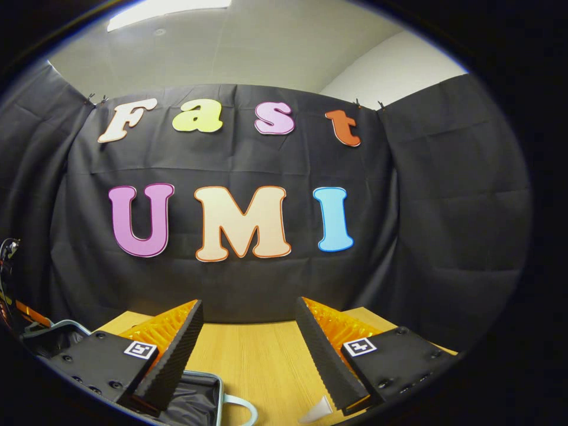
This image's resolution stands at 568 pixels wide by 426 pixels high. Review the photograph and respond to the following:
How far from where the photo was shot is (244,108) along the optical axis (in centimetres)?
80.4

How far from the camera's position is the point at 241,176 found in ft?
2.443

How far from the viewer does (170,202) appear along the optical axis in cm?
62.3

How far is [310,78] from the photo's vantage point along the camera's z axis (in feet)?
5.960

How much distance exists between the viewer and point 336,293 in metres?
0.820

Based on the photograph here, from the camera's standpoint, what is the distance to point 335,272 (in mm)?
821

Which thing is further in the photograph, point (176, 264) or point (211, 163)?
point (211, 163)

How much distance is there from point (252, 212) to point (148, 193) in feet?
1.380

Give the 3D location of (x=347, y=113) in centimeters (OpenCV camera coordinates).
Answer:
(43.1, -70.1, 99.6)

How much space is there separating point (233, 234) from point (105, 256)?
577 mm

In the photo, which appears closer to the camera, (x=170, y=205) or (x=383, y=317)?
(x=170, y=205)

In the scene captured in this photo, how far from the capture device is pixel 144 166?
0.601 meters

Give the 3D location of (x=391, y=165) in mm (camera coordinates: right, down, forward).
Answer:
(698, -337, 1030)

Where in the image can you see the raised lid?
[52, 335]

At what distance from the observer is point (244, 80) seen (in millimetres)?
1758

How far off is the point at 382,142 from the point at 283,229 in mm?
927

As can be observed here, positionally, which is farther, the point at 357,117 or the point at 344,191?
the point at 357,117

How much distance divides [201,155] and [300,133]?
0.493 metres
